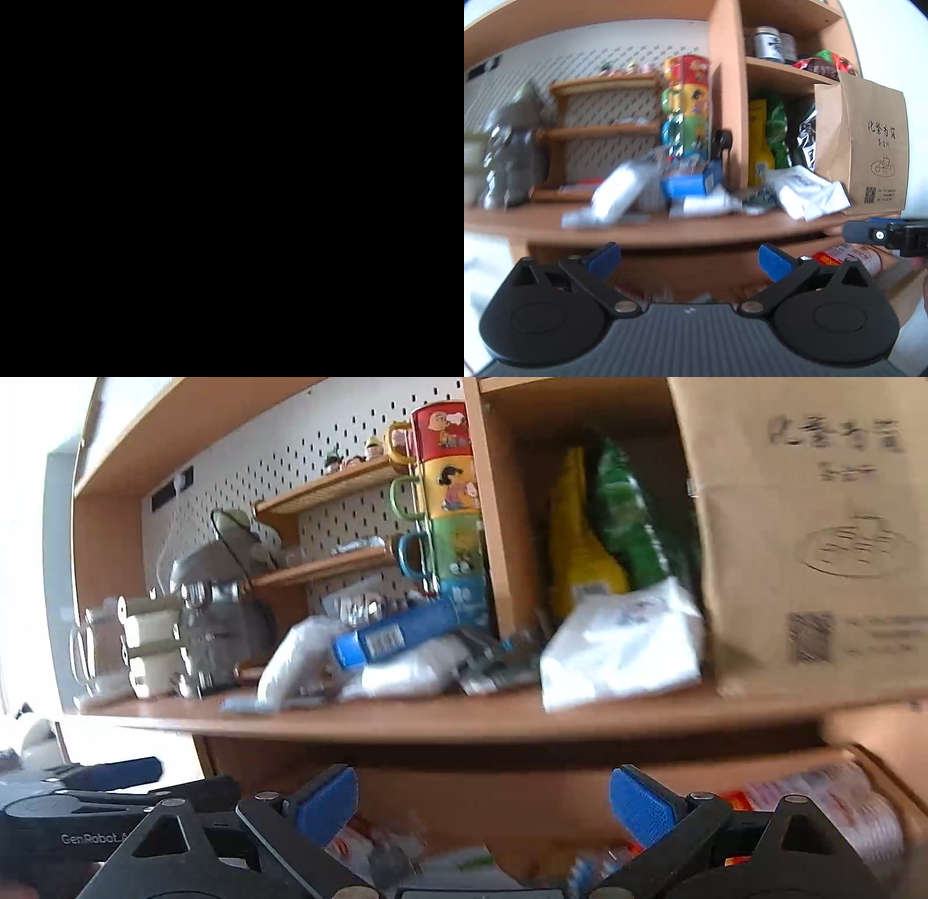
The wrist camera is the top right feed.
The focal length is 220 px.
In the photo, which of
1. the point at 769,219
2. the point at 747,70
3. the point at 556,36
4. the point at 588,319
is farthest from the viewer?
the point at 556,36

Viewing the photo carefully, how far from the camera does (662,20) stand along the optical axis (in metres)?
0.521

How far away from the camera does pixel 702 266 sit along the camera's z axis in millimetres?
433

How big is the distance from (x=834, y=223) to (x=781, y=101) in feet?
0.968

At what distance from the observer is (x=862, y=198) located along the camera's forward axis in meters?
0.304

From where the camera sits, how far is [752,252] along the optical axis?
0.446 meters

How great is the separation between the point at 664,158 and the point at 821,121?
34.5 centimetres

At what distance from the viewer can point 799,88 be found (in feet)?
1.466

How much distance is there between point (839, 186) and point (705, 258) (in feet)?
0.976

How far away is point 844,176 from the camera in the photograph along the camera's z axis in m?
0.314

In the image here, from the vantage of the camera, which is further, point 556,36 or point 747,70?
point 556,36

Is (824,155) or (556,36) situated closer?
(824,155)

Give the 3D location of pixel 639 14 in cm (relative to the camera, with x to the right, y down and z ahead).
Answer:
(-15.3, -54.9, 48.2)

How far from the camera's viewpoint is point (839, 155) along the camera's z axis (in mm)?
327

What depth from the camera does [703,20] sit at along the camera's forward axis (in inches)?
20.99

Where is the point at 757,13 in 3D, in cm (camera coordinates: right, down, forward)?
(21.1, -54.3, 46.1)

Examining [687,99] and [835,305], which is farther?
[687,99]

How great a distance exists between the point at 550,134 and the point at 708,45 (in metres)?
0.514

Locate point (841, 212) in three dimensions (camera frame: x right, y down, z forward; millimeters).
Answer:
(279, 39, 318)

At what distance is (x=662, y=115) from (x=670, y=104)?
4.4 centimetres

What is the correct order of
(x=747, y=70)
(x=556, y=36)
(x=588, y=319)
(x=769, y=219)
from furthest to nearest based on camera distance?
(x=556, y=36), (x=747, y=70), (x=769, y=219), (x=588, y=319)

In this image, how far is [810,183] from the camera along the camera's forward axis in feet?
1.165

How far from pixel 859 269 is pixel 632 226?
26.1 cm
